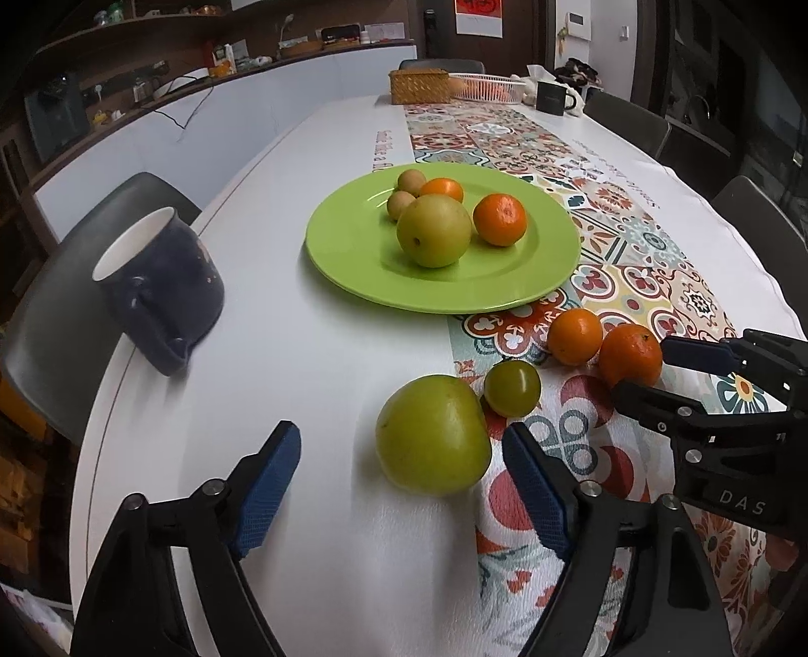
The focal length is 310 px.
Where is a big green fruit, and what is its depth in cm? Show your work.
Pixel: (433, 231)
Edge pixels: (408, 205), (462, 255)
Span in the image = sqrt((462 - 408)^2 + (255 - 205)^2) = 74 px
Real span ≈ 4.7 cm
Depth = focal length * real span / span in the image = 310 * 4.7 / 74 = 19.7 cm
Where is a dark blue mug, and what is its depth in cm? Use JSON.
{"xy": [158, 279], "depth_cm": 14.5}
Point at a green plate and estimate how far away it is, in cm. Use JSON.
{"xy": [352, 242], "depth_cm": 22.7}
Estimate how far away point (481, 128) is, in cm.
45.9
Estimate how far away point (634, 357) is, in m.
0.128
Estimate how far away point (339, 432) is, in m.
0.152
